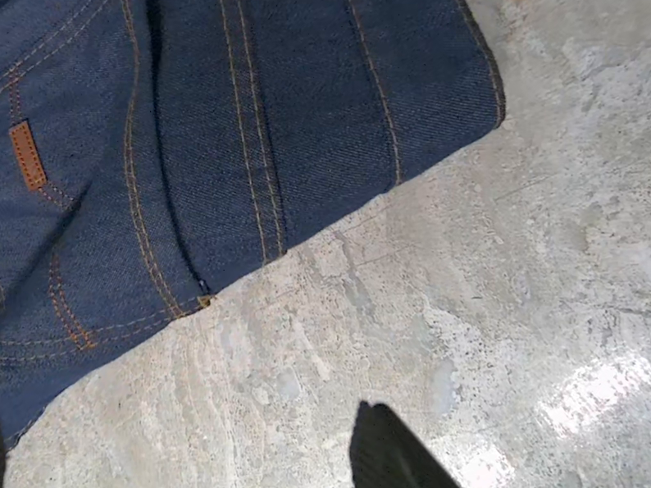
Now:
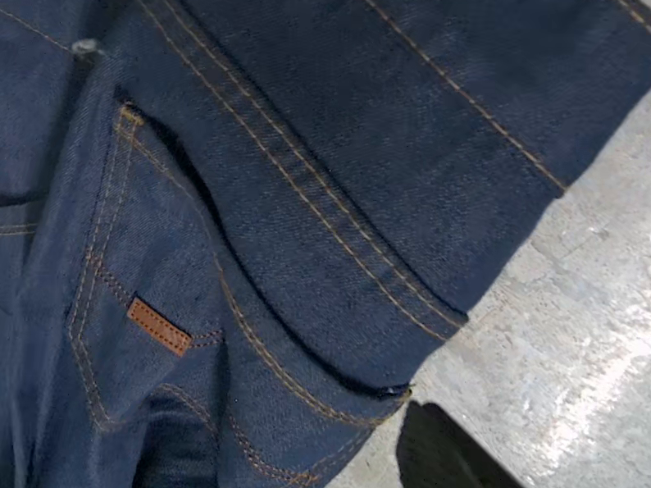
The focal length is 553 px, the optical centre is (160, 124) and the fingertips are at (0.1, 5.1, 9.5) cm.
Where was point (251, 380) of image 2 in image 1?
[102, 209]
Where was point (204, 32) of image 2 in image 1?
out of view
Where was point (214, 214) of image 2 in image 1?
[155, 60]
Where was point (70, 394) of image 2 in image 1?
out of view
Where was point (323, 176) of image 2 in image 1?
[254, 73]
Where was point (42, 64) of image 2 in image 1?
out of view
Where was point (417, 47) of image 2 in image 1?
[360, 28]
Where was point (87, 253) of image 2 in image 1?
[12, 66]
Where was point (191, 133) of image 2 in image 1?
out of view
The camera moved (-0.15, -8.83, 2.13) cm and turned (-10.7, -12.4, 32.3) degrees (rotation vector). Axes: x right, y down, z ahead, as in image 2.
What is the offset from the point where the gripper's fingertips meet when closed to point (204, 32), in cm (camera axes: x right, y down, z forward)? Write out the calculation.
Same point in image 1: out of view, so can't triangulate
Estimated depth: about 17.5 cm
Right of the camera: about 1.4 cm
Down from the camera: about -2.7 cm
From the fingertips = (right, down, depth) - fingertips = (1.4, -2.7, 17.5) - (0.1, 5.1, 9.5) = (1.3, -7.8, 8.0) cm
Between the fingers? no
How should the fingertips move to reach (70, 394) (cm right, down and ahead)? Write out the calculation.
Same point in image 1: out of view, so can't triangulate
Estimated depth: about 26.3 cm
Right of the camera: about -4.3 cm
Down from the camera: about 12.0 cm
From the fingertips = (right, down, depth) - fingertips = (-4.3, 12.0, 26.3) - (0.1, 5.1, 9.5) = (-4.4, 6.9, 16.8) cm
Between the fingers? no
